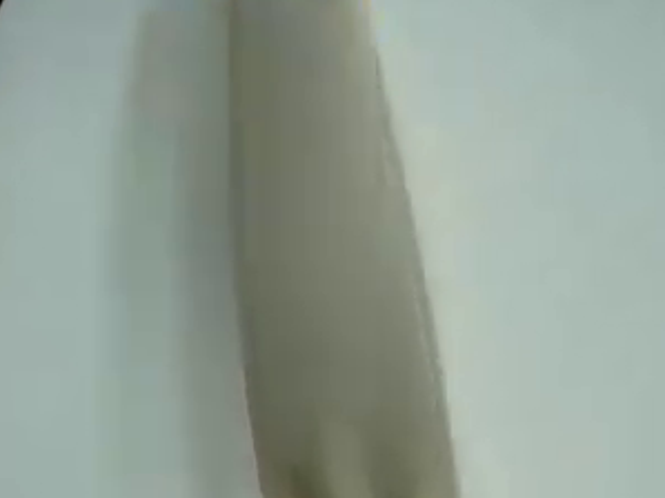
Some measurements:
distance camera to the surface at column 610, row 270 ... 15.8 centimeters
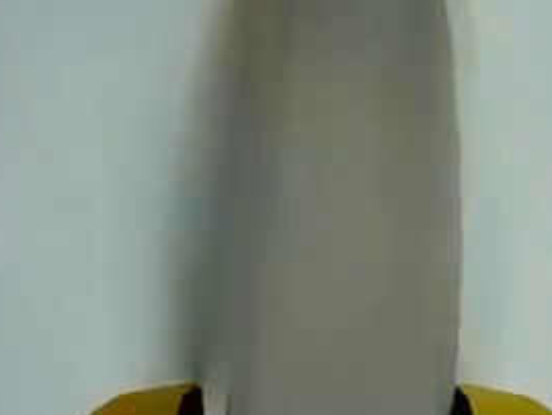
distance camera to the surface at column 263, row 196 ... 11.1 centimeters
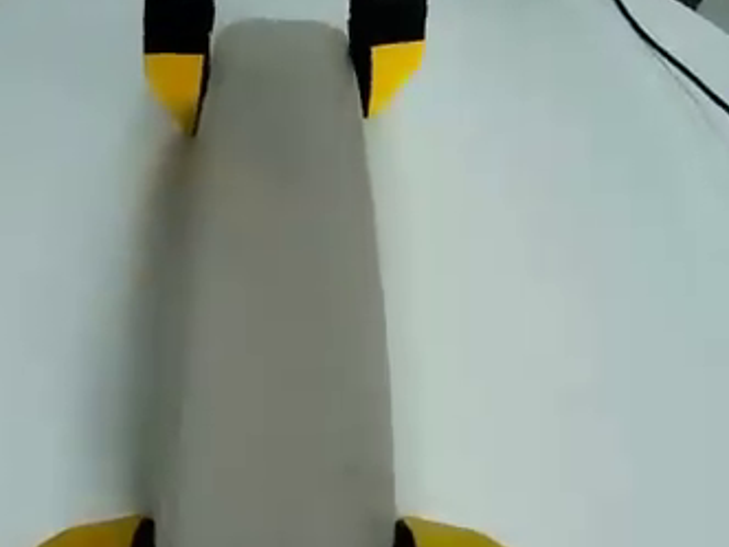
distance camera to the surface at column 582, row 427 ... 14.6 centimeters
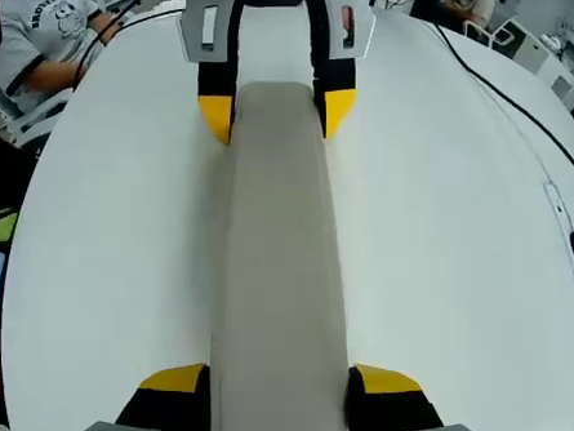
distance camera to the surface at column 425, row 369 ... 13.0 centimeters
